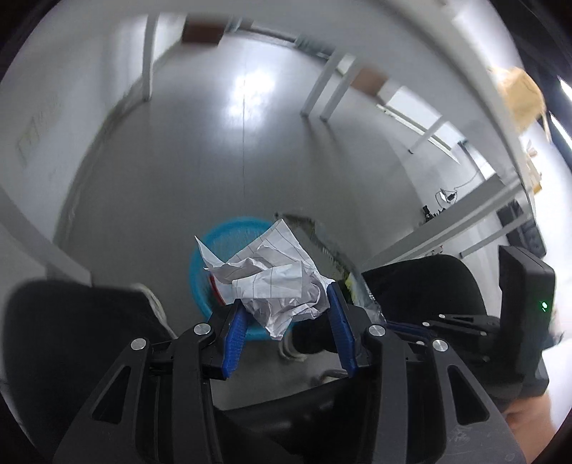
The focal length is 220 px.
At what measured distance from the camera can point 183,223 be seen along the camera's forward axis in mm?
695

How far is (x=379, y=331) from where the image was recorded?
7.5cm

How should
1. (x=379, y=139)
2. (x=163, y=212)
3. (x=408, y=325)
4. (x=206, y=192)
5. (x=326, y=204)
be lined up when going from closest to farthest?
(x=408, y=325)
(x=163, y=212)
(x=206, y=192)
(x=326, y=204)
(x=379, y=139)

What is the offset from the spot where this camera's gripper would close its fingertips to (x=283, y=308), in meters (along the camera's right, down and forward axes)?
(-0.002, -0.002, -0.032)

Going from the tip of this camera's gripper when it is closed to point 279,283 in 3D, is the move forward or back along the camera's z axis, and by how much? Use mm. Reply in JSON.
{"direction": "back", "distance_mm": 34}

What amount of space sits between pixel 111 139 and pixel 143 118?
209 millimetres

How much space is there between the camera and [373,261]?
2.538 feet

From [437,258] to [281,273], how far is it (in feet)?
0.967

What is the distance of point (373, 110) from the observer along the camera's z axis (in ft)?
6.268

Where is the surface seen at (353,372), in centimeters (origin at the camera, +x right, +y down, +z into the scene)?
(2.2, 4.7, 6.4)

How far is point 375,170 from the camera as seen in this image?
4.247 ft

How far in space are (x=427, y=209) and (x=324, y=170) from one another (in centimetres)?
80.8

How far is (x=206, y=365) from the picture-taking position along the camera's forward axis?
64 mm

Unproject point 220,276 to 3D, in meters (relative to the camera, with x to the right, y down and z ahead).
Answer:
(-0.037, 0.021, 0.114)

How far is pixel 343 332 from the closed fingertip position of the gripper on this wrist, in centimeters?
5.3

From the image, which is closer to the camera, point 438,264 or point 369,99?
point 438,264

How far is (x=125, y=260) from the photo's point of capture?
55.9 centimetres

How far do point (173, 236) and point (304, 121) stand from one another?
3.468 ft

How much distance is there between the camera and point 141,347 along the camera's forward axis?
6.2 cm

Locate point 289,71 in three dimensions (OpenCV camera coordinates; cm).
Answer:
(0.8, -160.9, 169.3)

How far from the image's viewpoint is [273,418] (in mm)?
207

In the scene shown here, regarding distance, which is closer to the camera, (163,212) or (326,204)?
(163,212)

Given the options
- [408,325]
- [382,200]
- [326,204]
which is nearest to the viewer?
[408,325]

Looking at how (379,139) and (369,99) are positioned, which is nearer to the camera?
(379,139)

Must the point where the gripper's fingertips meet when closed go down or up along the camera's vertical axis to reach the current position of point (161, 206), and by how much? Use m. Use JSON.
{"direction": "up", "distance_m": 0.143}

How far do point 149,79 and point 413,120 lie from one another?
2.889 meters

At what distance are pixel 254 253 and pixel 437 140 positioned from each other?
3722 mm
